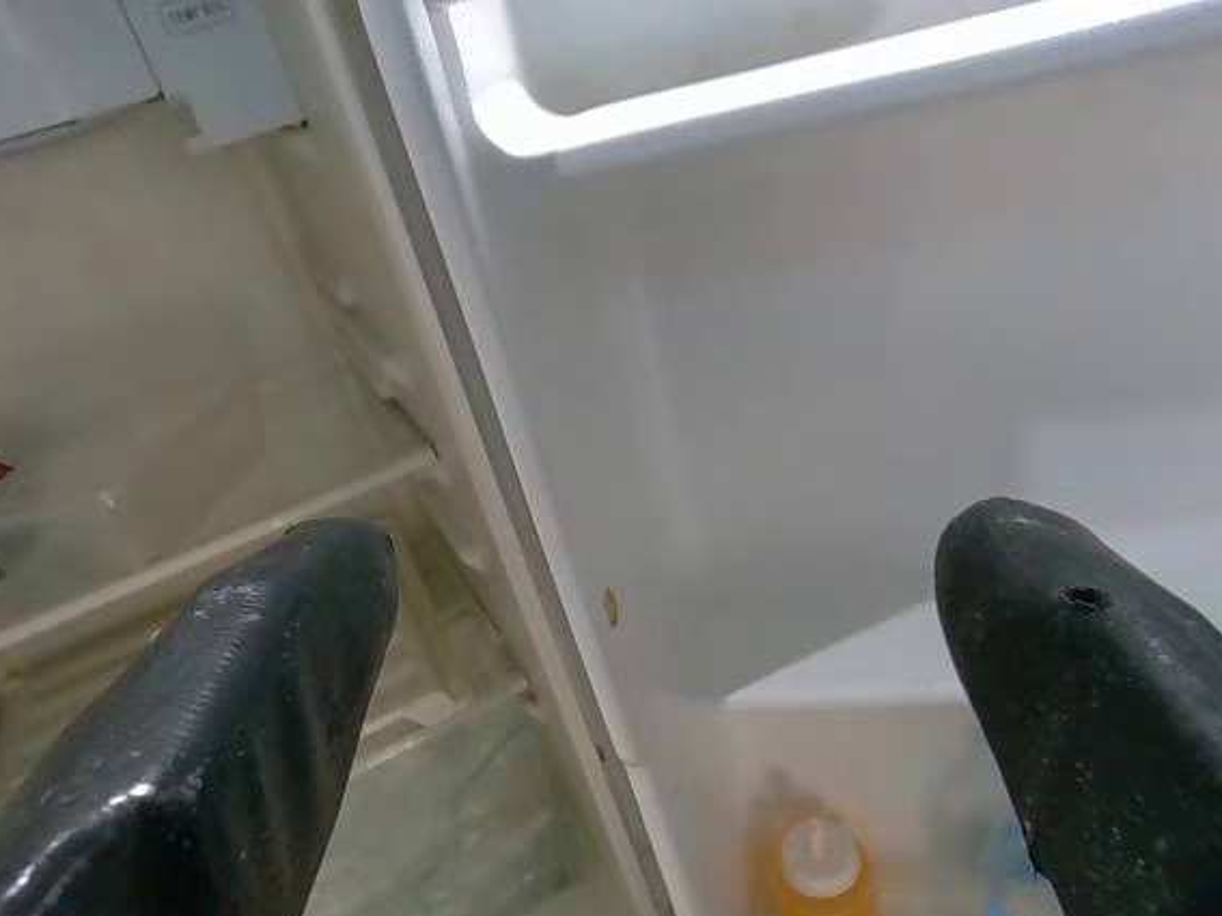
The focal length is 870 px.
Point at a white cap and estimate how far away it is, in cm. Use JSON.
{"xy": [822, 861], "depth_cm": 42.2}
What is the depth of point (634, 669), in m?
0.311
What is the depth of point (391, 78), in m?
0.202
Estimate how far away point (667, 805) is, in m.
0.347
